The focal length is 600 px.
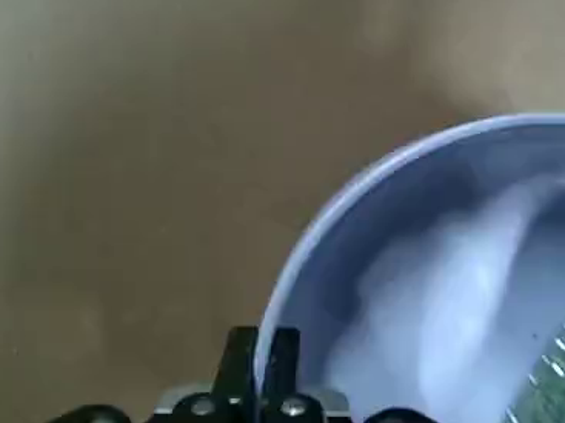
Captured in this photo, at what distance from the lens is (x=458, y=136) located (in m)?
0.138

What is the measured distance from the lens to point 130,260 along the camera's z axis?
0.611 ft

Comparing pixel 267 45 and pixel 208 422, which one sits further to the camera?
pixel 267 45

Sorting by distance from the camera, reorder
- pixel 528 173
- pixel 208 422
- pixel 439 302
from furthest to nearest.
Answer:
1. pixel 439 302
2. pixel 528 173
3. pixel 208 422

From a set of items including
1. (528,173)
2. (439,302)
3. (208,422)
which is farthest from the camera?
(439,302)

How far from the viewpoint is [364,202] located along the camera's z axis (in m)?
0.157

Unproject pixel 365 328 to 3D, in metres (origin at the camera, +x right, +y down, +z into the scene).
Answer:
(0.024, 0.034, 0.176)

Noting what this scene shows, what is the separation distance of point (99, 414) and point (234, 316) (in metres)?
0.085

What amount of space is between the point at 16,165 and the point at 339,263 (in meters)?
0.098

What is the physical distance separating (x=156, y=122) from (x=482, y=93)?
0.331 ft

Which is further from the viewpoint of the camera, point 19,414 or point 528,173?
point 19,414

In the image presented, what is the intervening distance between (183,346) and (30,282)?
5.1cm

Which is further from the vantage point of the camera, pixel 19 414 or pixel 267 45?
pixel 19 414

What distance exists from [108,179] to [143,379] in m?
0.066

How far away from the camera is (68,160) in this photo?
17.7cm

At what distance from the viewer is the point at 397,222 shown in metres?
0.166

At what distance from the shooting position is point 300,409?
0.110 metres

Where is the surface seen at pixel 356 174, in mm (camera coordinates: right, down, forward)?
(23, -12, 186)

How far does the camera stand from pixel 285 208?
18.7 cm

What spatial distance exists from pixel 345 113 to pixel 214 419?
4.06 inches

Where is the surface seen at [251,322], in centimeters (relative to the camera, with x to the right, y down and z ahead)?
(-1.0, 3.5, 19.5)

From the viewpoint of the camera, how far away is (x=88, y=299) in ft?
0.617

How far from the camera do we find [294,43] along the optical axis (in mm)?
174
